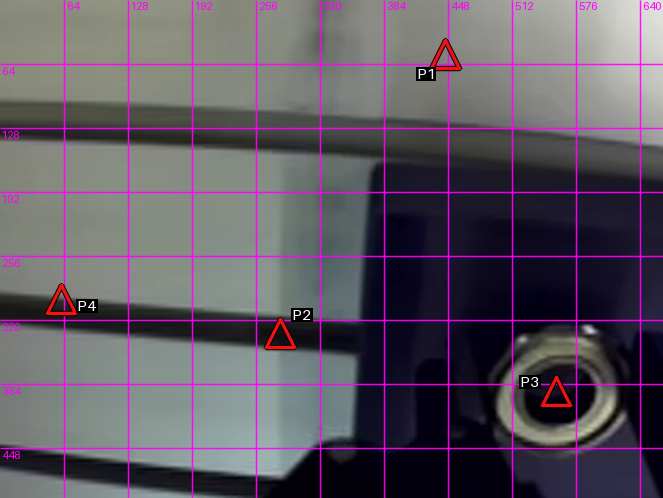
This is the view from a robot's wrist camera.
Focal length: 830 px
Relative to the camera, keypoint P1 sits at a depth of 6.6 inches.
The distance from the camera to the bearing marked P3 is 7.0 inches.
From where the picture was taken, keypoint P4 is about 8.2 inches away.
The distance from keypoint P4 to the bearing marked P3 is 5.0 inches.
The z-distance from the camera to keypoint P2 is 8.0 inches.
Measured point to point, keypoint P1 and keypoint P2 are 3.1 inches apart.
